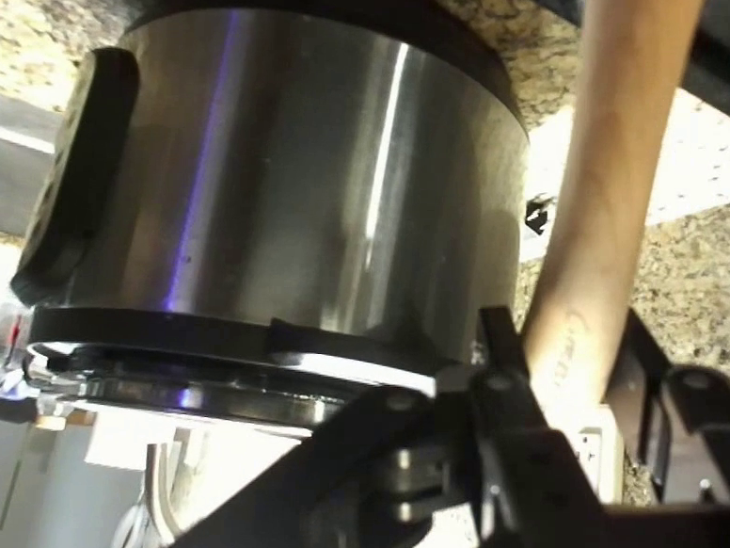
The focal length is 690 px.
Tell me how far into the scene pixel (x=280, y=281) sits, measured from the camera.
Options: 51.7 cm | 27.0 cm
27.0 cm
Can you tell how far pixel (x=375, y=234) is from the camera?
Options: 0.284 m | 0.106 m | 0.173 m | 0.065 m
0.284 m
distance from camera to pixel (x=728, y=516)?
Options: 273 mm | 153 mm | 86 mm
86 mm
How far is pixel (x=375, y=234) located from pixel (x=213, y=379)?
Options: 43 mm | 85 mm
85 mm
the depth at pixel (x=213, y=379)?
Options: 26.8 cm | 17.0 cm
26.8 cm
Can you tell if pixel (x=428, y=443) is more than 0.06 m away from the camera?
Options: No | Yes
Yes
